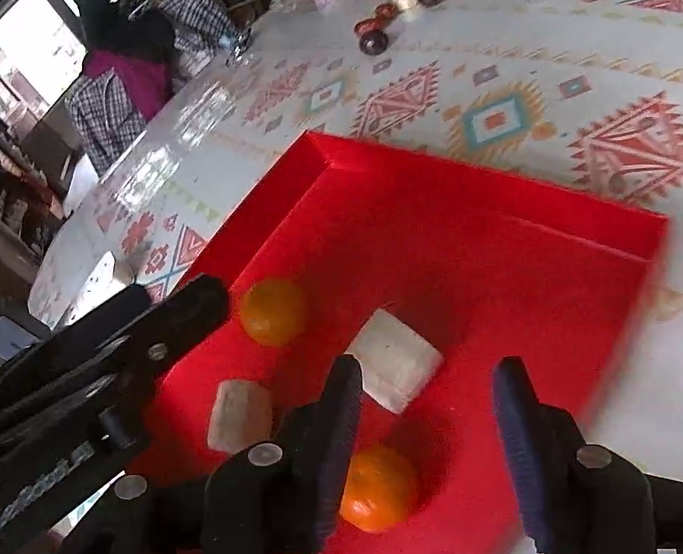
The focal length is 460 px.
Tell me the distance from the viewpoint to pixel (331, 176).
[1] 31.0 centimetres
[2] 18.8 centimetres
1

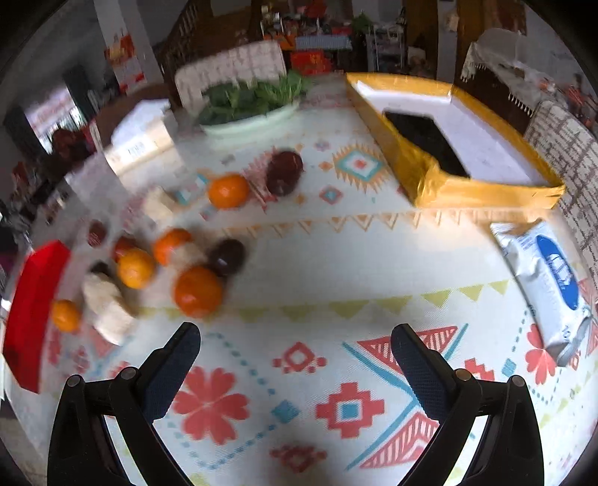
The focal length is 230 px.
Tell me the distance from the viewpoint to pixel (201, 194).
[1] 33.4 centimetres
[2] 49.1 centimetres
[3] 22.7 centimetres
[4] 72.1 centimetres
3

